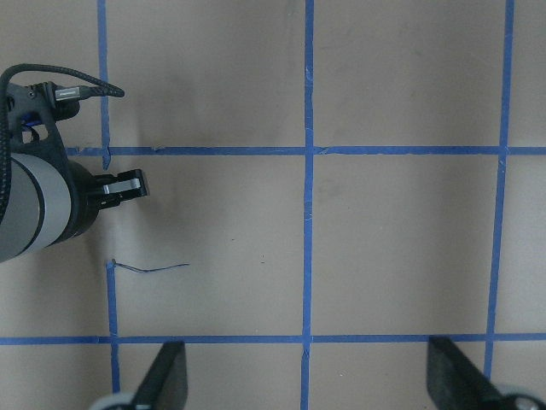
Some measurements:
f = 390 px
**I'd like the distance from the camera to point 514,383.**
521 mm

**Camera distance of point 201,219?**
490 mm

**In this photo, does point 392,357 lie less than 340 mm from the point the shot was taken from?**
no

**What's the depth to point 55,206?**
288 mm

